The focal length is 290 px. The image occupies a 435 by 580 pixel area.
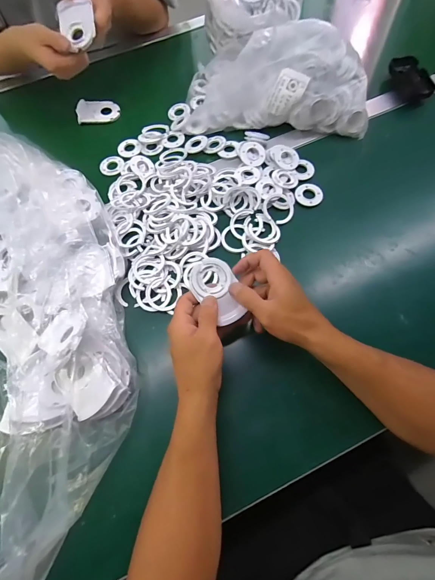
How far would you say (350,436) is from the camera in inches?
13.62

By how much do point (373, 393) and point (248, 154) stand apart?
41.3 cm

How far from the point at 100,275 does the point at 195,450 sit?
9.74 inches

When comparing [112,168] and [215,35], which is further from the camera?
[215,35]

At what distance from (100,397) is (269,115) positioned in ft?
1.731

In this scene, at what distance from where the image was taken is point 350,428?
349mm

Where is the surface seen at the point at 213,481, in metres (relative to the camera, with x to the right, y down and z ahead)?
(-0.004, 0.203, 0.310)

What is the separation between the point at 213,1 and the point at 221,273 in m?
0.480

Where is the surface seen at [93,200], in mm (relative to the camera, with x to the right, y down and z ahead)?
(-201, -146, 478)

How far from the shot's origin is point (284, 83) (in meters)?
0.490

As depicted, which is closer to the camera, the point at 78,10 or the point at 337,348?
the point at 337,348

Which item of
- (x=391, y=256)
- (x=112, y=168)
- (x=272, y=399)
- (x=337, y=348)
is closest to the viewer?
(x=337, y=348)

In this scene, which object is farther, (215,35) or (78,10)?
(215,35)

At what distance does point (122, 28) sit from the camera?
61.4 cm

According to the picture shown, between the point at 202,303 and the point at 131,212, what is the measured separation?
226 mm

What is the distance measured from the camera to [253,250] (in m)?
0.444

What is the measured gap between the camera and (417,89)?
1.841 ft

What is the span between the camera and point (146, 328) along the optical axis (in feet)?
1.397

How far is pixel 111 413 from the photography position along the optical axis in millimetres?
363

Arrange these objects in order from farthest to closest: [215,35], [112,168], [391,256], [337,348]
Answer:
1. [215,35]
2. [112,168]
3. [391,256]
4. [337,348]

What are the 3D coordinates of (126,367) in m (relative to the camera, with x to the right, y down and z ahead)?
(-0.118, 0.100, 0.380)

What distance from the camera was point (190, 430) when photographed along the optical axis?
1.007ft

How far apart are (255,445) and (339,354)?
14.8 centimetres
